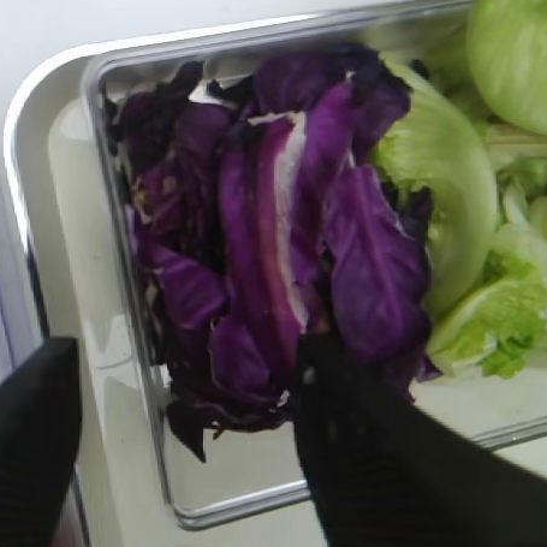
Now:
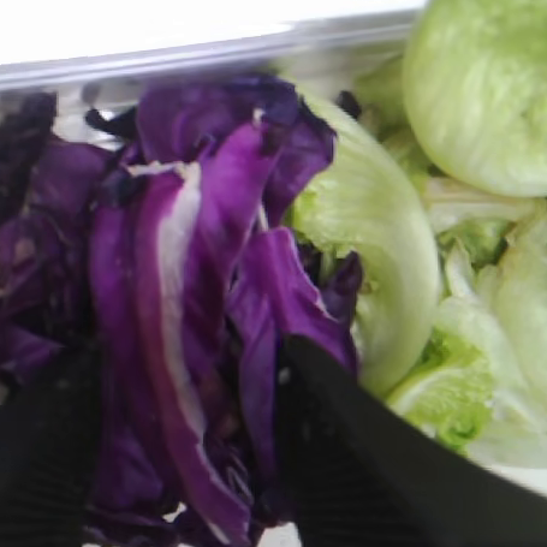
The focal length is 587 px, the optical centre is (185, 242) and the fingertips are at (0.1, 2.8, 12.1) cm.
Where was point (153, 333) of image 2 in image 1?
[270, 241]
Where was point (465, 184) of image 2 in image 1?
[518, 128]
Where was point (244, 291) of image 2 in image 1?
[336, 216]
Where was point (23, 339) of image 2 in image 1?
[166, 254]
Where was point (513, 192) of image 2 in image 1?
out of view
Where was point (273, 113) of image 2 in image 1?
[360, 74]
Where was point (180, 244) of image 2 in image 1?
[291, 172]
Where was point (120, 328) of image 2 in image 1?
[242, 241]
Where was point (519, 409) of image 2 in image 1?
out of view
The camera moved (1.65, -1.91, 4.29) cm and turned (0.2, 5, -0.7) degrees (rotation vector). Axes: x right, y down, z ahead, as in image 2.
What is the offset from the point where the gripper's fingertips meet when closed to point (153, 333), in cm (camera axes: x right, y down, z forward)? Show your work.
Same point in image 1: (270, 241)
Lens distortion: small
Without the rotation = (270, 241) rotated by (-0.2, -5, 0.7) degrees = (218, 244)
Parallax in y = 244 - 333 = -89 px
Pixels from centre = 244 - 242 = 2 px
Depth = (focal length × move down - pixels from centre × move ahead) / parallax = (587 × (-1.91) - 2 × 4.29) / (-89) = (-1121.17 - 8.58) / (-89) = -1129.75 / (-89) = 12.7 cm
Right of the camera = (x - centre x) × depth / focal length = (153 - 185) × 12.7 / 587 = -0.7 cm
Down from the camera = (y - centre y) × depth / focal length = (333 - 242) × 12.7 / 587 = 2.0 cm
Offset = (right, down, depth) - fingertips = (-0.7, 2.0, 12.7) - (0.1, 2.8, 12.1) = (-0.8, -0.8, 0.6) cm
Between the fingers? maybe
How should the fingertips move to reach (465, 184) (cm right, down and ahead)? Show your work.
Same point in image 1: (518, 128)
Lens distortion: small
Without the rotation = (518, 128) rotated by (-0.2, -5, 0.7) degrees = (454, 139)
Parallax in y = 139 - 184 = -45 px
Pixels from centre = 139 - 242 = -103 px
Depth = (focal length × move down - pixels from centre × move ahead) / parallax = (587 × (-1.91) - (-103) × 4.29) / (-45) = (-1121.17 - (-441.87)) / (-45) = -679.3 / (-45) = 15.1 cm
Right of the camera = (x - centre x) × depth / focal length = (465 - 185) × 15.1 / 587 = 7.2 cm
Down from the camera = (y - centre y) × depth / focal length = (184 - 242) × 15.1 / 587 = -1.5 cm
Offset = (right, down, depth) - fingertips = (7.2, -1.5, 15.1) - (0.1, 2.8, 12.1) = (7.1, -4.3, 3.0) cm
Between the fingers? no
